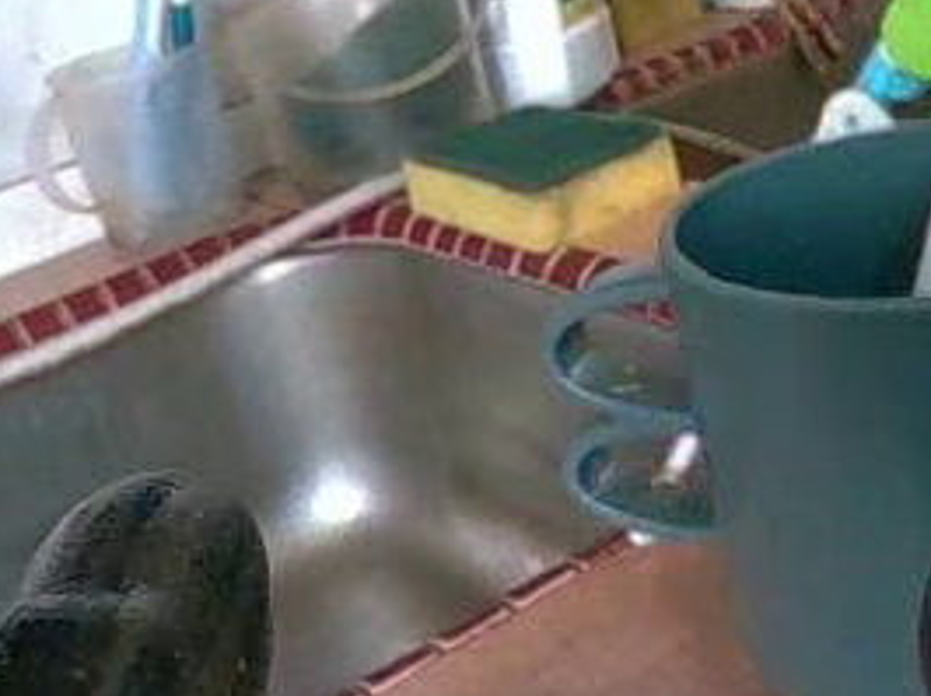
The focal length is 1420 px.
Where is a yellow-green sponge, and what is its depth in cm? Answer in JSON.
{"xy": [533, 180], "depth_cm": 52.6}
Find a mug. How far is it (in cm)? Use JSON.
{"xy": [827, 424], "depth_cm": 21.6}
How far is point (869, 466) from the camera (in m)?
0.216
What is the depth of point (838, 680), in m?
0.241
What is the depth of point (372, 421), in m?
0.647
